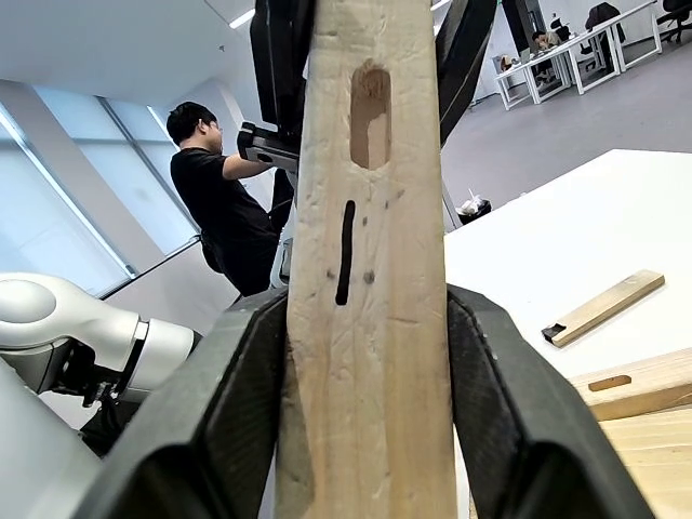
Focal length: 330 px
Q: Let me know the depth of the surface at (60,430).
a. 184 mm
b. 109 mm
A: a.
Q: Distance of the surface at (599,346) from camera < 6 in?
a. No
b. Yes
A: a.
